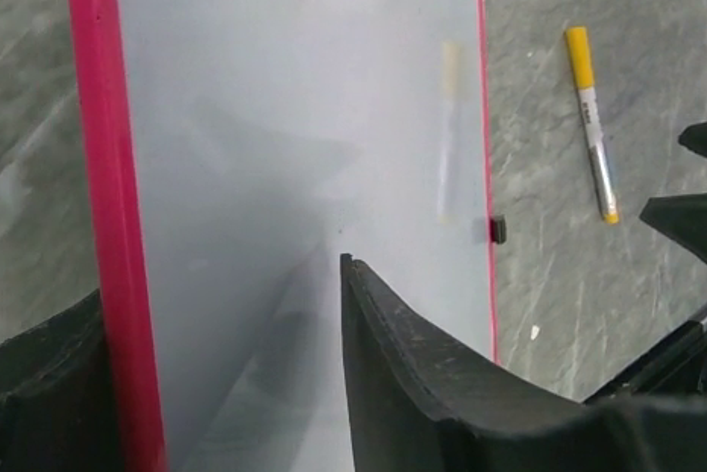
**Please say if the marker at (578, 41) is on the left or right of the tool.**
Right

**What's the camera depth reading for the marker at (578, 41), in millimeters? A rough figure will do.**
431 mm

